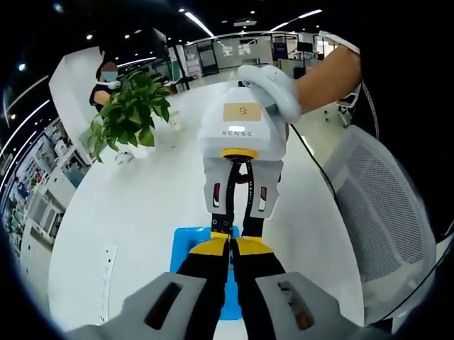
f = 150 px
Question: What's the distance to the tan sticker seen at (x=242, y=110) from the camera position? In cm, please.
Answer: 9.4 centimetres

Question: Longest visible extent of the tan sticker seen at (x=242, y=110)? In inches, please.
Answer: 1.0 inches

